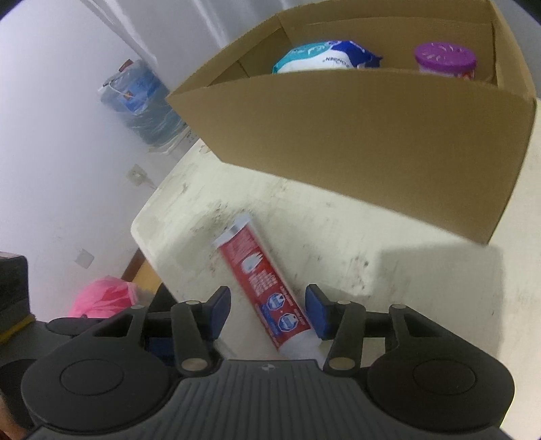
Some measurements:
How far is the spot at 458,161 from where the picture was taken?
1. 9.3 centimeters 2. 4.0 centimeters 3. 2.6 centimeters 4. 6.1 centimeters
1
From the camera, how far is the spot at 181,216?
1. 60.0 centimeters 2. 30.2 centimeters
2
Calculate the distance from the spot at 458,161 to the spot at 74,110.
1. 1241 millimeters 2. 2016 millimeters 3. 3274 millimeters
1
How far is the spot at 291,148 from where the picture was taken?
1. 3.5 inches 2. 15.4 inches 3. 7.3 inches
3
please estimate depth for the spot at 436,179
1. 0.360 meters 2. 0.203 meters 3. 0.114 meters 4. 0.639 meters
3
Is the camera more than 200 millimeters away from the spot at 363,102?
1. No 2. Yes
1
